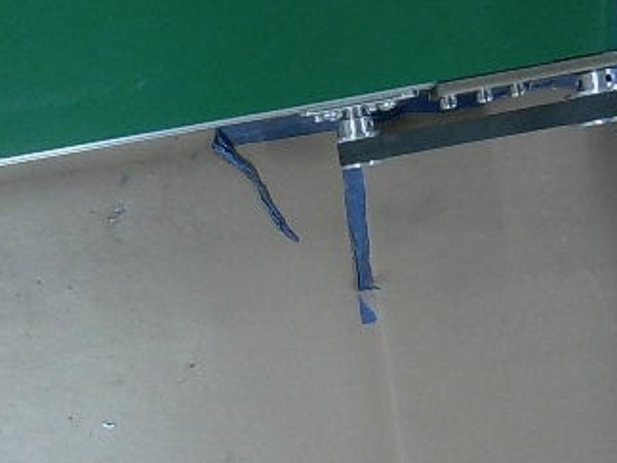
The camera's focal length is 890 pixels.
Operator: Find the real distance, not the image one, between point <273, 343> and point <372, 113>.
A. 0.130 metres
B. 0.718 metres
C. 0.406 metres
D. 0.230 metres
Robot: A
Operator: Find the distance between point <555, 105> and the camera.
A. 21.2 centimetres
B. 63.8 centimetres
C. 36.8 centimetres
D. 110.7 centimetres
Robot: C
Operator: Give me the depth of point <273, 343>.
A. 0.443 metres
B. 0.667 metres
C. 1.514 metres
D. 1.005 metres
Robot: A
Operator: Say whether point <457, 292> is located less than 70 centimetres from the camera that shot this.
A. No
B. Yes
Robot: B
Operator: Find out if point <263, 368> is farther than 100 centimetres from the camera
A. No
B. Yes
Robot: A
